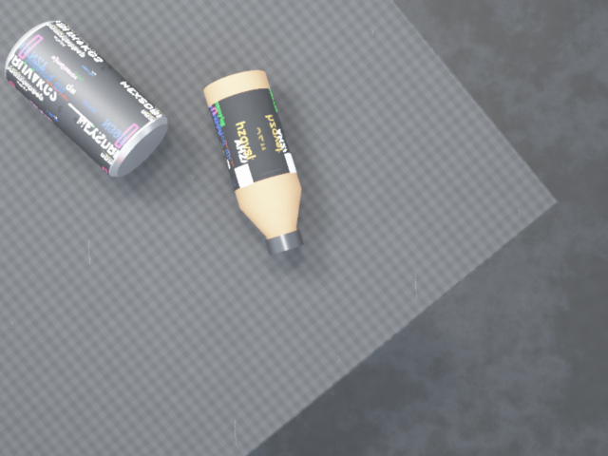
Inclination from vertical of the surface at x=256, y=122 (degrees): 72
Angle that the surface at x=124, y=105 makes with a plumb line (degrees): 57
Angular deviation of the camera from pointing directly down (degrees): 0
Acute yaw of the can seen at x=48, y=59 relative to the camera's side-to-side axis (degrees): 43
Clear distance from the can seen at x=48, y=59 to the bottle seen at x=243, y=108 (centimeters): 3.5
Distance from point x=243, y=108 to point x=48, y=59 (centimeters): 15.4
